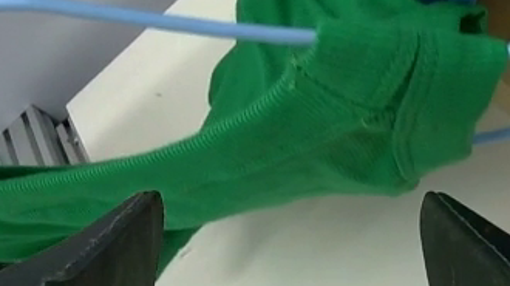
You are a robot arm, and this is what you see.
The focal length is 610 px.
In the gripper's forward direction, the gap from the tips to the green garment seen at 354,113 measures 0.030 metres.
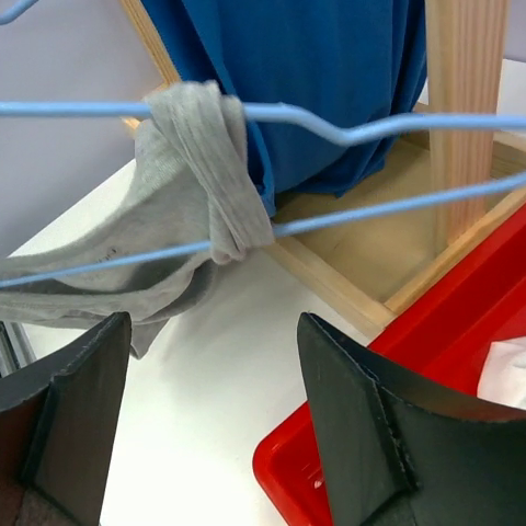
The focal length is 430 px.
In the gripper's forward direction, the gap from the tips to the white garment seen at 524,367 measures 0.057 metres.
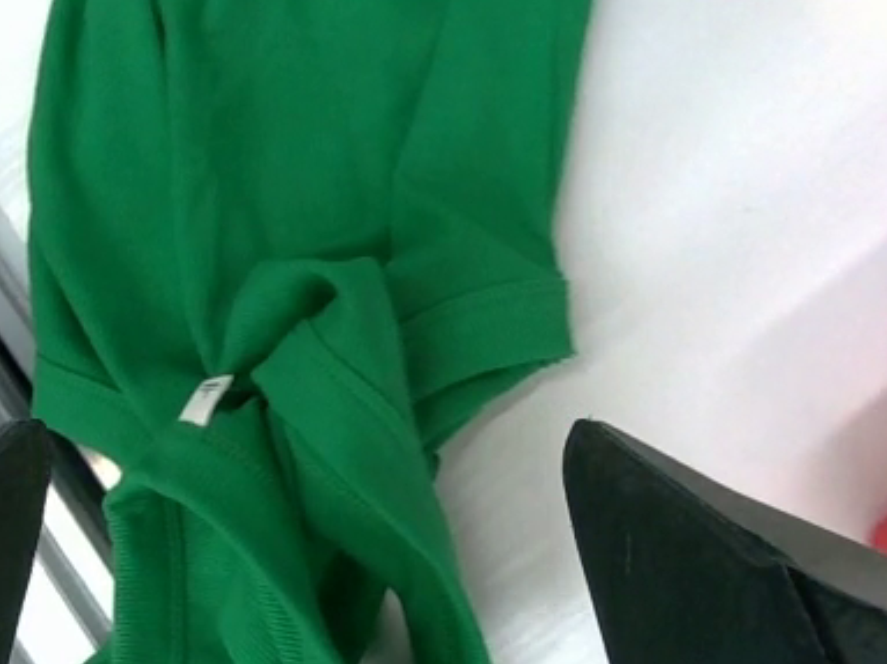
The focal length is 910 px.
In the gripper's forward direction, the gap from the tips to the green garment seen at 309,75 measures 0.186 metres.
